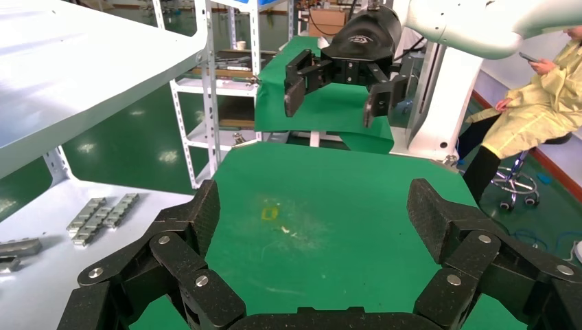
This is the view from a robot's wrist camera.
The 3D distance between the spot at <200, 199> and the spot at <20, 196> comes to 2433 millimetres.
The camera sees the spot at <40, 229> at a depth of 674 millimetres.
Measured from the camera, the spot at <20, 196> is 1883 millimetres away.
Looking through the camera, the spot at <502, 185> is about 2181 millimetres away.
The segment joining the spot at <40, 229> and the spot at <486, 150> has a length of 1956 millimetres.
Looking through the camera, the spot at <97, 311> is about 78 millimetres away.
When the spot at <486, 150> and the spot at <200, 199> are compared by distance to the camera, the closer is the spot at <200, 199>.
As the crow flies, the spot at <90, 25> to the spot at <97, 311> is 660 millimetres.
